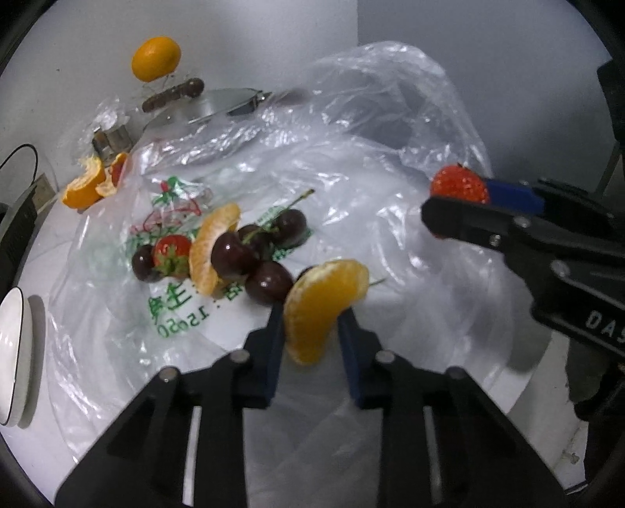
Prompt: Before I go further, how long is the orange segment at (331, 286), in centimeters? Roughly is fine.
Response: 5

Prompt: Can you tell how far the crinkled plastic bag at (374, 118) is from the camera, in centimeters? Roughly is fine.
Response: 16

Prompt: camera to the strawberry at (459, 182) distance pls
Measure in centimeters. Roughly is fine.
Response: 10

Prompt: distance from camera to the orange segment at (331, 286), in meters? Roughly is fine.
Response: 0.11

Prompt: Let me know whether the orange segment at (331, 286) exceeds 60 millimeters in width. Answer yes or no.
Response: No

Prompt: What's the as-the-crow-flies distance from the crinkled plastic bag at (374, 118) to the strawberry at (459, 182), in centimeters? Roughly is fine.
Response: 9

